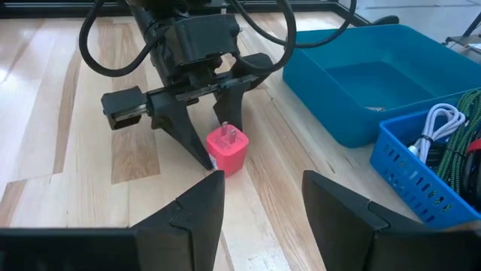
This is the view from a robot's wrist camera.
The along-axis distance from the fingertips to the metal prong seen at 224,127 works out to 5 inches.
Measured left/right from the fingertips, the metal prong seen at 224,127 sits 1 inch to the left.
